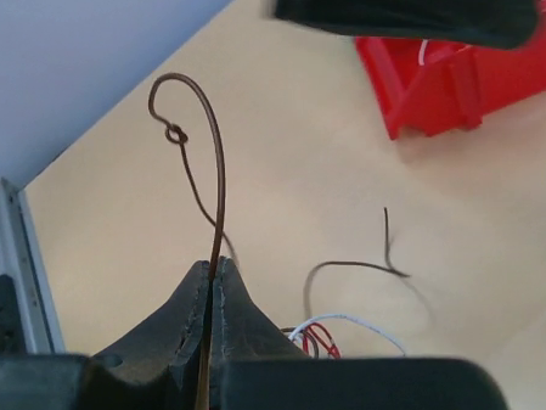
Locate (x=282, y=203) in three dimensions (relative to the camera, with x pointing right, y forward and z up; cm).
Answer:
(0.7, 39.6, 0.1)

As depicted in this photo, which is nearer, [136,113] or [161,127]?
[161,127]

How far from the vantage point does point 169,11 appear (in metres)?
0.63

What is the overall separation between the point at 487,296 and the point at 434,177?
0.09m

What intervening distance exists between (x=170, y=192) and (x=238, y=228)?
0.333 ft

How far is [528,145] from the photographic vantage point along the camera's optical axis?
33.1 centimetres

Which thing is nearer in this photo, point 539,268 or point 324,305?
point 539,268

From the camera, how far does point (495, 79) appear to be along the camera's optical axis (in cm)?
32.5

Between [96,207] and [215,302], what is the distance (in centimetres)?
44.4

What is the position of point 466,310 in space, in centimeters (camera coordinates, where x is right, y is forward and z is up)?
(11.3, 29.0, -6.2)

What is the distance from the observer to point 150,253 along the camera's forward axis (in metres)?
0.43

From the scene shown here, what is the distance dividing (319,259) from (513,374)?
14.0 centimetres

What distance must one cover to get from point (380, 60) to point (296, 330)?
21.3 cm

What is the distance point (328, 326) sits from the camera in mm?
321

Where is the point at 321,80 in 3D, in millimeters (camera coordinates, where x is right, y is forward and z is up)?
(45, 457, 116)

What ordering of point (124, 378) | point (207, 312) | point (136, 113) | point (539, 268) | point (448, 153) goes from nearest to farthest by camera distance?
point (124, 378) < point (207, 312) < point (539, 268) < point (448, 153) < point (136, 113)

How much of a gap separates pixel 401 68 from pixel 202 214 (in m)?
0.21

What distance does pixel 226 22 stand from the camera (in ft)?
1.96

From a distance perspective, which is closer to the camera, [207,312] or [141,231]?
[207,312]

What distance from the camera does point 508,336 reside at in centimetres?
27.4

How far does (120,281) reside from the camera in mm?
431

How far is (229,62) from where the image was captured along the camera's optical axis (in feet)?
1.79

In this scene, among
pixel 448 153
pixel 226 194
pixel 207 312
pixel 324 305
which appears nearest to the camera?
pixel 207 312
